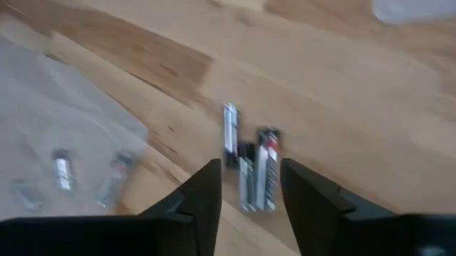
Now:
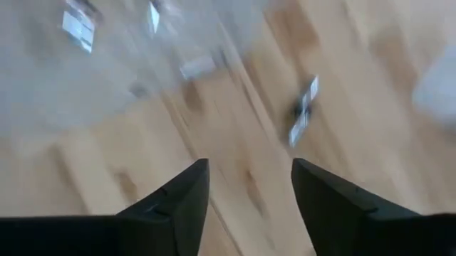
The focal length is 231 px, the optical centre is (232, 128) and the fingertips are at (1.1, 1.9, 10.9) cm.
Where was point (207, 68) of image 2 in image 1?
[120, 180]
